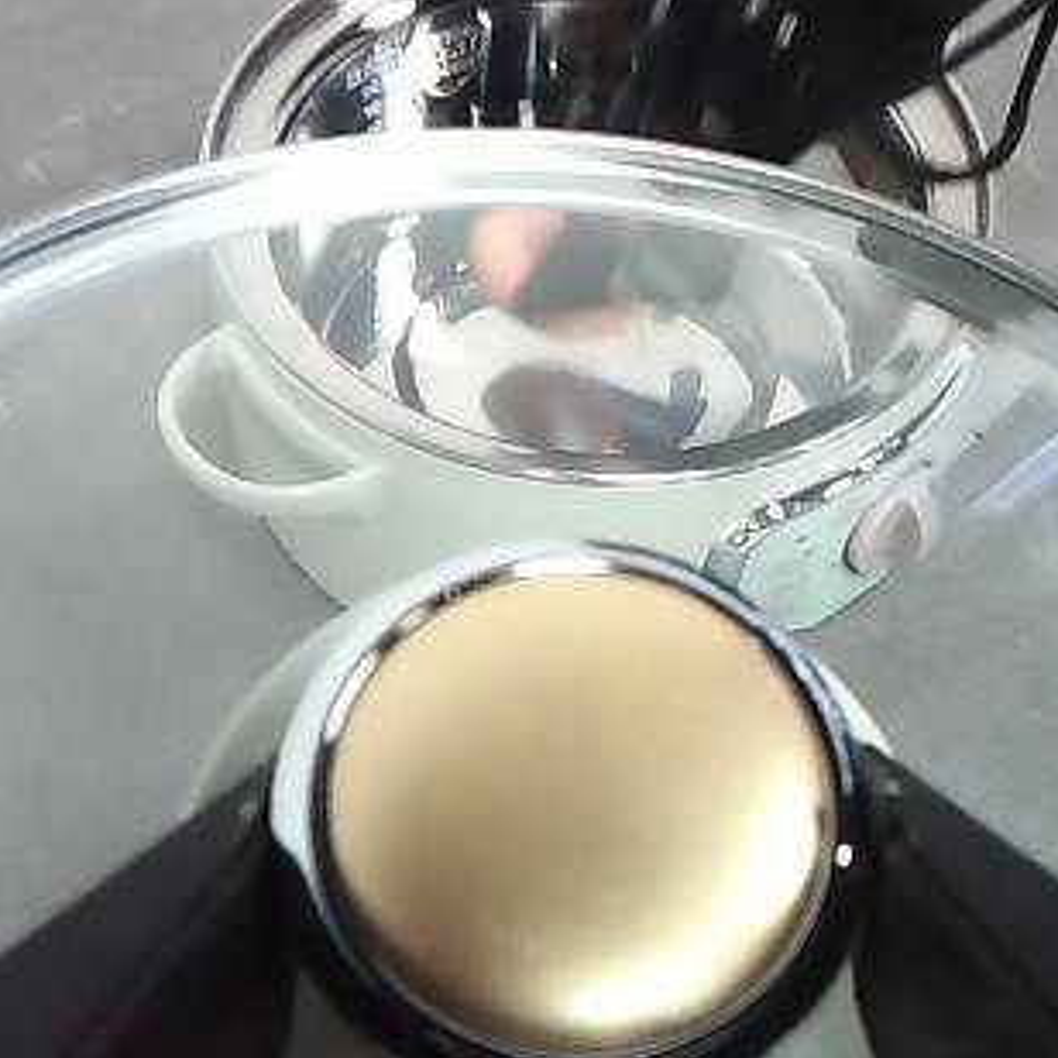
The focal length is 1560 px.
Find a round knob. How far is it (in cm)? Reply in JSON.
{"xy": [582, 778], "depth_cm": 10.6}
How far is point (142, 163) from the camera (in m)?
0.649
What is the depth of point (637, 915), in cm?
10.1
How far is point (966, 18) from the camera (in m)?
0.350
